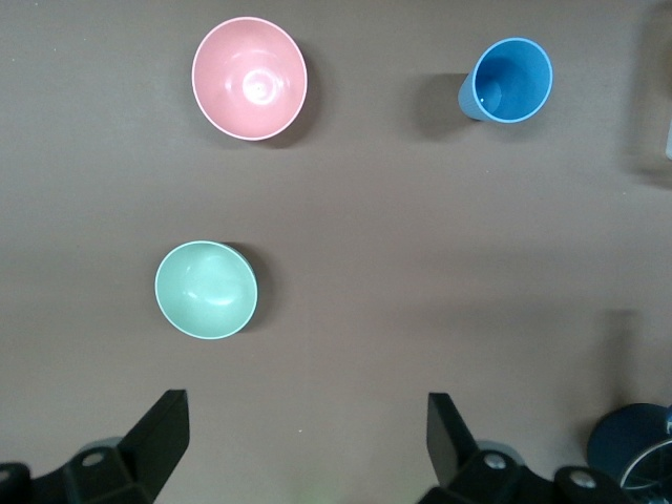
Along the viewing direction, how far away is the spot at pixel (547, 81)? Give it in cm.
The camera is 42.6 cm from the spot at pixel (547, 81).
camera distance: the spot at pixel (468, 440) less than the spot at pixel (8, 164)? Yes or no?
yes
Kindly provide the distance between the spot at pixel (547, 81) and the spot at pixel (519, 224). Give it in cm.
Roughly 19.9 cm.
